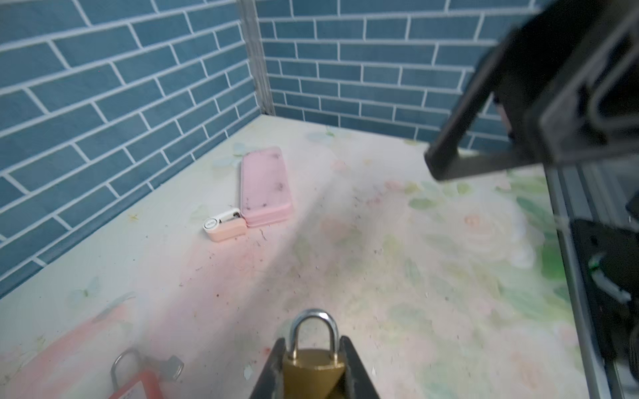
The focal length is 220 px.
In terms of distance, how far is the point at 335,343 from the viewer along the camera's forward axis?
8.2cm

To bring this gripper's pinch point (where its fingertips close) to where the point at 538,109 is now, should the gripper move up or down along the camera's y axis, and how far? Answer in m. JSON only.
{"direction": "up", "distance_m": 0.079}

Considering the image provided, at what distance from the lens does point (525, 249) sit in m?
0.32

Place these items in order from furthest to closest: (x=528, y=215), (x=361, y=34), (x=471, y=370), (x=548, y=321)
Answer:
(x=361, y=34) > (x=528, y=215) > (x=548, y=321) > (x=471, y=370)

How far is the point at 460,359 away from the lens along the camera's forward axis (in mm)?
241

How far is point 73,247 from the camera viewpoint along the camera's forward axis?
0.43 meters

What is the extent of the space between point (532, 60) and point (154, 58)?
23.42 inches

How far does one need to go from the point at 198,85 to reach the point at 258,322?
1.787 ft

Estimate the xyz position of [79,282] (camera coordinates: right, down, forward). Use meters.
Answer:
(-0.365, 0.093, 0.352)

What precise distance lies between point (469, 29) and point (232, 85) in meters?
0.56

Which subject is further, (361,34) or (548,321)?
(361,34)

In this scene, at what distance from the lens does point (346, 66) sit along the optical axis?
1.857 feet

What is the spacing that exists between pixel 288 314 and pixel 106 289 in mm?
286

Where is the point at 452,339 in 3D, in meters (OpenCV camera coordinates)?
(0.161, 0.128, 0.254)

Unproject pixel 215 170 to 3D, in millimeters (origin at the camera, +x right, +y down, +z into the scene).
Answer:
(-223, -103, 523)

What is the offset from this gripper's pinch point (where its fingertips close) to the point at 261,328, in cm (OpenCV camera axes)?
(-6.1, 7.7, 18.6)

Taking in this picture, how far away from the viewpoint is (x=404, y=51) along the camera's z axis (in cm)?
48.8

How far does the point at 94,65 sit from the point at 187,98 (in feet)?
0.55

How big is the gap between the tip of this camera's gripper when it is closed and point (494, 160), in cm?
11.9

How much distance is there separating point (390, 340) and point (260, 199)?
279 millimetres

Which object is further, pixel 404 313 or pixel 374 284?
pixel 374 284

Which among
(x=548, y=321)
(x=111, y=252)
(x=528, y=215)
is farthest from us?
(x=111, y=252)

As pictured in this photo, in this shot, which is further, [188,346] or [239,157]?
[239,157]

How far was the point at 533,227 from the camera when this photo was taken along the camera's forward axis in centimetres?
34.3

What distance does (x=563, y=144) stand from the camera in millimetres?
61

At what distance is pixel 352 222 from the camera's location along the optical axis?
1.245ft

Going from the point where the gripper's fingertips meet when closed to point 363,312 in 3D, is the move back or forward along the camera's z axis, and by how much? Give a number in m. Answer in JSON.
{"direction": "forward", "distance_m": 0.187}
